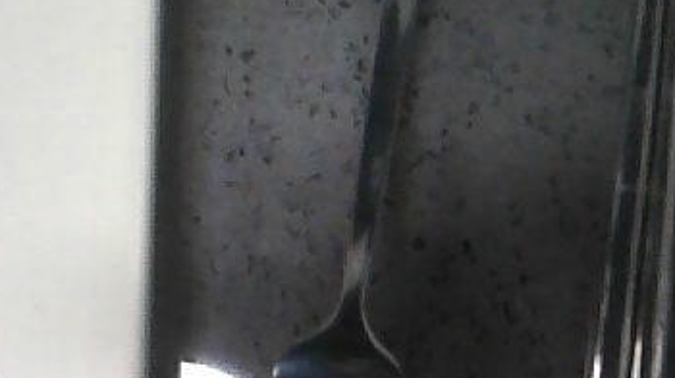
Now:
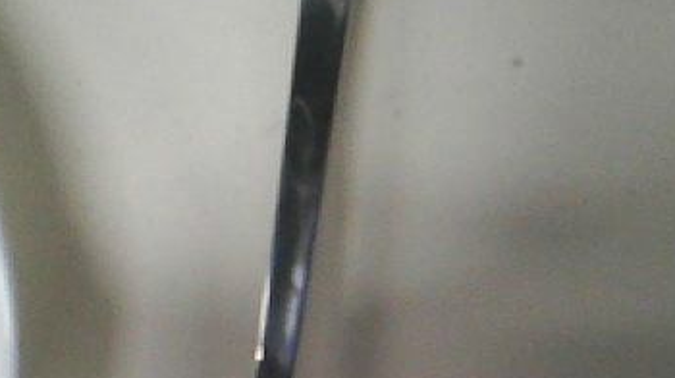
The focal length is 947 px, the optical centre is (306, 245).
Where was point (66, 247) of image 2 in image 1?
out of view
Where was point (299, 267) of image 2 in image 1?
out of view
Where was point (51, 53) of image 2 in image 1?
out of view
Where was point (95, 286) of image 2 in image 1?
out of view
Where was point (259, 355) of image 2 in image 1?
out of view
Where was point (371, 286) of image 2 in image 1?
out of view
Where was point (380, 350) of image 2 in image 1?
out of view
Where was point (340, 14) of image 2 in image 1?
out of view
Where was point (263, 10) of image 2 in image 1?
out of view
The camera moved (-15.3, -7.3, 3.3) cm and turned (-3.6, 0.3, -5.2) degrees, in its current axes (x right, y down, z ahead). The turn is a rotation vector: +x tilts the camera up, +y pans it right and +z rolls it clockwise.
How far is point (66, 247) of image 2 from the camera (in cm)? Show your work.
Same point in image 1: out of view, so can't triangulate
Estimated depth ≈ 15.6 cm
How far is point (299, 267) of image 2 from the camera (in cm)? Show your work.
Same point in image 1: out of view, so can't triangulate
Estimated depth ≈ 15.3 cm
